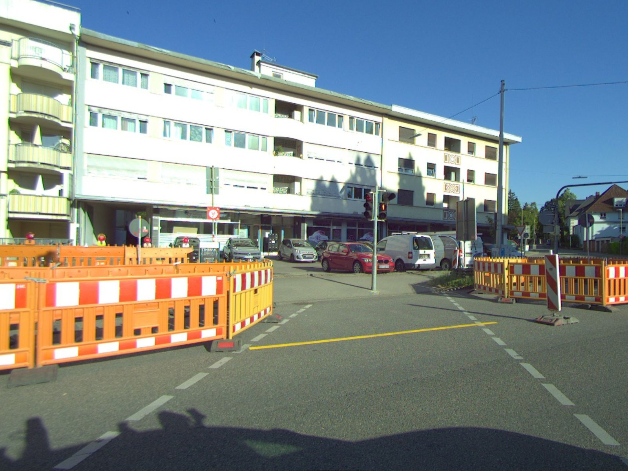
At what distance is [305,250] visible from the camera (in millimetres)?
24756

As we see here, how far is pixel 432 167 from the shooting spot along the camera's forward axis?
37010mm

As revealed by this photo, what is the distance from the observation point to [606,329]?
6.29 metres

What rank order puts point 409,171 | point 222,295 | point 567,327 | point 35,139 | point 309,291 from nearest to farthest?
point 222,295 → point 567,327 → point 309,291 → point 35,139 → point 409,171

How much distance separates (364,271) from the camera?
16136 mm

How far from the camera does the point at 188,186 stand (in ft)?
86.9

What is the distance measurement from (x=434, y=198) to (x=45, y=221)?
31.1 meters

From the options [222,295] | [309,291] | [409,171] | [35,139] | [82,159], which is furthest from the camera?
[409,171]

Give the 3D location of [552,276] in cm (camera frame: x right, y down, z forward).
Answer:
(460, 76, 721)

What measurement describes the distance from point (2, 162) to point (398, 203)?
27.7 m

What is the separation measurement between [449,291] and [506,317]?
446 centimetres

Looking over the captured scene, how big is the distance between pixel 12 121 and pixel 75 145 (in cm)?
324

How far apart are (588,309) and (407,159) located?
28.3 m

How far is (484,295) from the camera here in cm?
1088

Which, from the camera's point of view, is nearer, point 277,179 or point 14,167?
point 14,167

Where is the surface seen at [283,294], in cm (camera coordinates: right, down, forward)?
(-84, 159, 1094)

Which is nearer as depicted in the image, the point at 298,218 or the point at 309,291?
the point at 309,291

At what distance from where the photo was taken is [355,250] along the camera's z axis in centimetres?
1687

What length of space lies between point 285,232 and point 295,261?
8.63 meters

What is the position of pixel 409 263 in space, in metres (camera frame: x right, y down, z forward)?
(4.35, 1.20, 17.29)

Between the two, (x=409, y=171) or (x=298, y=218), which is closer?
(x=298, y=218)

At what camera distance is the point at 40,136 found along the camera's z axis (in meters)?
23.8

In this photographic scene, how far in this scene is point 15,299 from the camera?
442 centimetres
